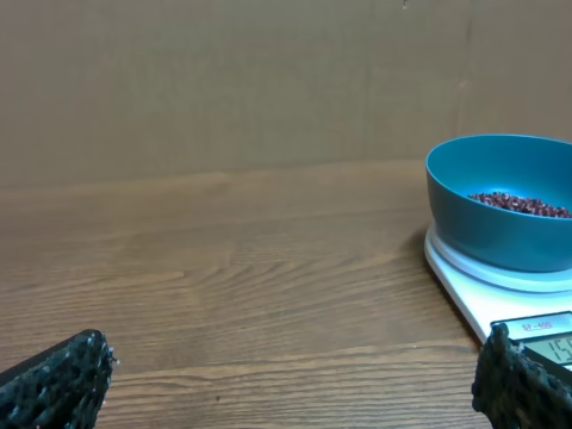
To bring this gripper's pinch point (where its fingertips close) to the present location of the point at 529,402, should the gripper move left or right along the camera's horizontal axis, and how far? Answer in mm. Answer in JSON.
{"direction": "right", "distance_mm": 46}

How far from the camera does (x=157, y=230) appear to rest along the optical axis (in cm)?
47.5

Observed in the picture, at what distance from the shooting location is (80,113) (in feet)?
1.856

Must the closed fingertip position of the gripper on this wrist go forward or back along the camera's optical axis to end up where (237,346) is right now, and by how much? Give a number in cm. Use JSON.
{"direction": "forward", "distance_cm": 21.6}

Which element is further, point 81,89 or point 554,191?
point 81,89

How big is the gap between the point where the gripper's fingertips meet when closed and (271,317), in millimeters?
247

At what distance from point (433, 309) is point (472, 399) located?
0.086 m

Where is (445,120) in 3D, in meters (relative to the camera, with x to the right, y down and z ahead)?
(0.252, -0.148, 0.602)

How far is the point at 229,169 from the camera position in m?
0.619

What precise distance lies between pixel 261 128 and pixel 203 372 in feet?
1.281

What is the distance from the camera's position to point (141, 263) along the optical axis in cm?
41.6

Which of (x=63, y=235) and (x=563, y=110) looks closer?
(x=63, y=235)

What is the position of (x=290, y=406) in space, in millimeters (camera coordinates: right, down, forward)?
(3, 131, 262)

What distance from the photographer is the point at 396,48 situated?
54.7 cm

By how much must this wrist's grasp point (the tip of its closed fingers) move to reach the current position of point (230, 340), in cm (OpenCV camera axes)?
(-4.7, 6.8, 22.1)

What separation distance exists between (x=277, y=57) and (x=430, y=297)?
38.5 cm

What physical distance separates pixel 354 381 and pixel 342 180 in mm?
336

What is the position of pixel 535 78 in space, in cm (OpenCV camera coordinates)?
(38.4, -21.0, 57.7)

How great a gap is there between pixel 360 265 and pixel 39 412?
13.35 inches

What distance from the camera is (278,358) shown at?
29.8 centimetres

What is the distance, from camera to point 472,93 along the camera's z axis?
0.584 m

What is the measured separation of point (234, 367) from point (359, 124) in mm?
425

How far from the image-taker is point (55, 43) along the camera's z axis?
20.48 inches

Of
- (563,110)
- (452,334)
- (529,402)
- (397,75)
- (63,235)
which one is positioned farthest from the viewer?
(563,110)

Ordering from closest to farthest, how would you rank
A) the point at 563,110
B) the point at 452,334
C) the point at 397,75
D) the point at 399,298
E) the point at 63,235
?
1. the point at 452,334
2. the point at 399,298
3. the point at 63,235
4. the point at 397,75
5. the point at 563,110

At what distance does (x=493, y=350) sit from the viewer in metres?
0.088

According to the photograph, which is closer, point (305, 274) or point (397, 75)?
point (305, 274)
